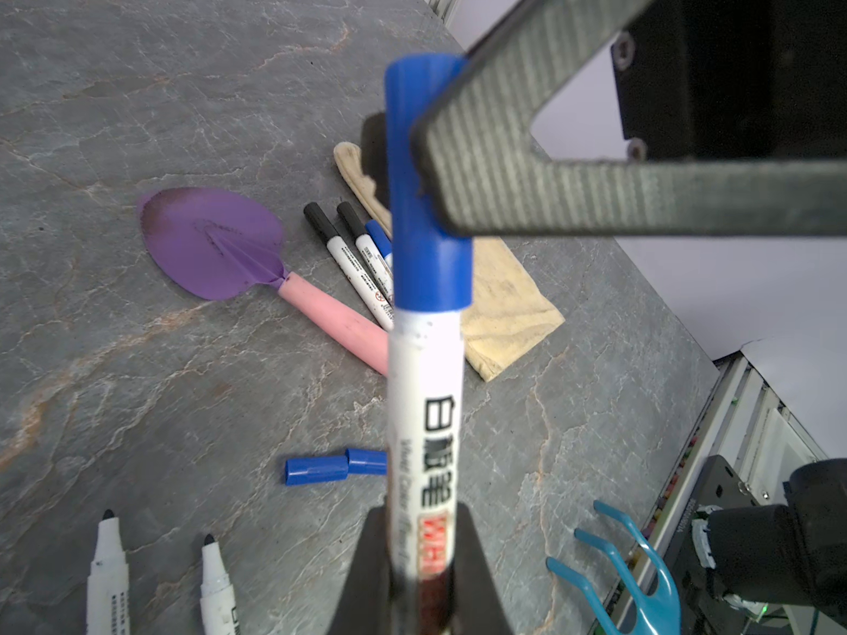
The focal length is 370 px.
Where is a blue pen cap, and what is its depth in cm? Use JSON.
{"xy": [306, 469], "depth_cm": 20.3}
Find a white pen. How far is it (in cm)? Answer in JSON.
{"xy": [107, 580], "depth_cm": 15.2}
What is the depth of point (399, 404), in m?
0.063
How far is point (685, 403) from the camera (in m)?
0.406
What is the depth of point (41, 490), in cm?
16.5
